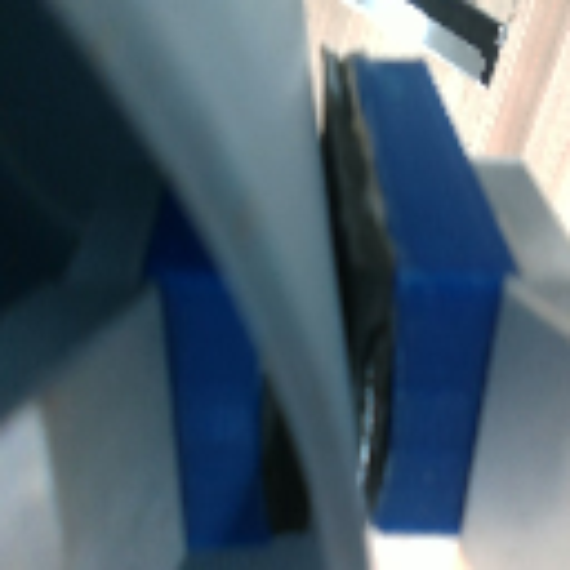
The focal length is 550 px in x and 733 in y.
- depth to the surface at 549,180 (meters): 0.46
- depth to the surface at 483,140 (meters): 0.45
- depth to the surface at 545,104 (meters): 0.44
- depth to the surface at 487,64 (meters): 0.40
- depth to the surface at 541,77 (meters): 0.44
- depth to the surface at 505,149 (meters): 0.45
